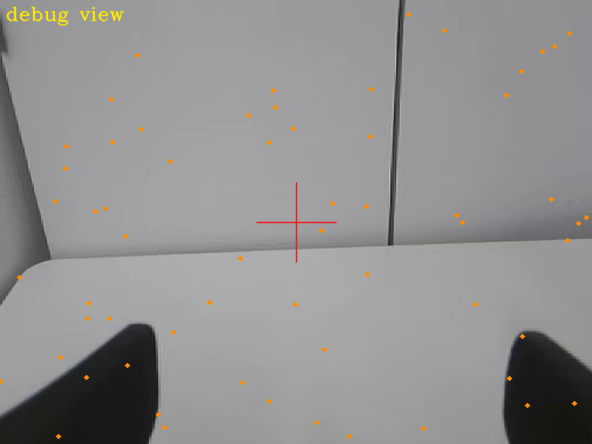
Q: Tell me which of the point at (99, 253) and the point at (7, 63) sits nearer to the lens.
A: The point at (7, 63)
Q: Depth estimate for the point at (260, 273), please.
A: 63.4 centimetres
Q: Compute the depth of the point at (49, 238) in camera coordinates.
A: 68.0 centimetres
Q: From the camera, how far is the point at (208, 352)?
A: 52.8 centimetres
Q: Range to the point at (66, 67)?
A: 58.6 centimetres
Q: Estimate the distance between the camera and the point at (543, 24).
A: 57.5 centimetres
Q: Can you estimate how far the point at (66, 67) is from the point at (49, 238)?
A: 20.4 centimetres
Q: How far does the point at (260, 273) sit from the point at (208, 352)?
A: 12.8 centimetres
